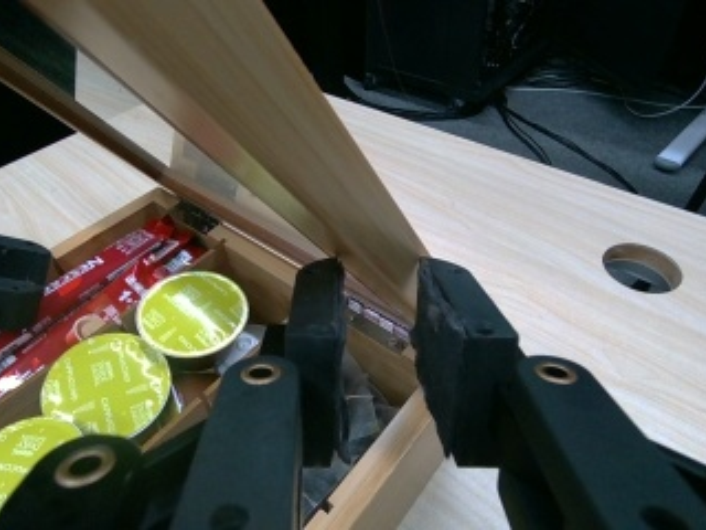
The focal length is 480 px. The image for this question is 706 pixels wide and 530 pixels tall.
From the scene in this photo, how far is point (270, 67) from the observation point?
65 millimetres

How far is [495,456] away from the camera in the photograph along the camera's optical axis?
7.9 centimetres

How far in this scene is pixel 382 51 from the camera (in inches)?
65.83

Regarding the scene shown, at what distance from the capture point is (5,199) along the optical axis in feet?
1.443

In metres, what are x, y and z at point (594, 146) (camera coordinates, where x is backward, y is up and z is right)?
(-1.591, 0.387, 0.790)

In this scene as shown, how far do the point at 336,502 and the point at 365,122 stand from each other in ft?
1.367

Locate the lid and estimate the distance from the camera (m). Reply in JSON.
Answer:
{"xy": [257, 133], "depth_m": 0.067}

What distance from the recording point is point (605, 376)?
280 mm

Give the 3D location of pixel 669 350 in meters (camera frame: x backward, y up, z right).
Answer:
(-0.292, -0.051, 0.189)

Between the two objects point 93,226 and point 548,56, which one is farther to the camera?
point 548,56

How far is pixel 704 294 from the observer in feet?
1.053

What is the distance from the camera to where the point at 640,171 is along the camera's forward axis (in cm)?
148.0

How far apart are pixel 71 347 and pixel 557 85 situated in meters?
2.064

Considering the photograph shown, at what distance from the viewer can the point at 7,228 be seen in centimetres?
40.8

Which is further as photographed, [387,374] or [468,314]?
[387,374]

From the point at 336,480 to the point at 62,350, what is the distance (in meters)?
0.141

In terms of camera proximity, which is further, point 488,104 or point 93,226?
point 488,104

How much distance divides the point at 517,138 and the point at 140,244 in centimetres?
159.6
